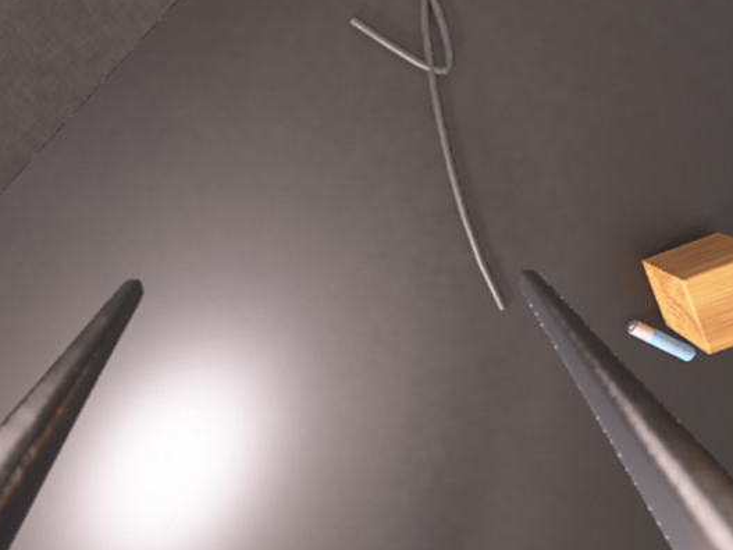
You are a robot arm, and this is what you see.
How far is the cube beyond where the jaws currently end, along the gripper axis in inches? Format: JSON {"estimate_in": 5.3}
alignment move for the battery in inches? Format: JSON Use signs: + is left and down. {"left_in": -9.3, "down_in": 6.3}
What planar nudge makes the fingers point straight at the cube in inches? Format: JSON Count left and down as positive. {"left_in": -9.4, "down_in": 4.0}
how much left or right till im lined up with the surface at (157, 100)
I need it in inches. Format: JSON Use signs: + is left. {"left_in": 5.1}
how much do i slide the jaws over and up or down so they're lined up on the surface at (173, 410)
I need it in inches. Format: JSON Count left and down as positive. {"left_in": 5.3, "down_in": 10.3}
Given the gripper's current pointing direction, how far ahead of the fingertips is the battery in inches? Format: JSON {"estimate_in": 6.3}
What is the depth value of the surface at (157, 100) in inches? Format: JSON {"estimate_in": 14.8}
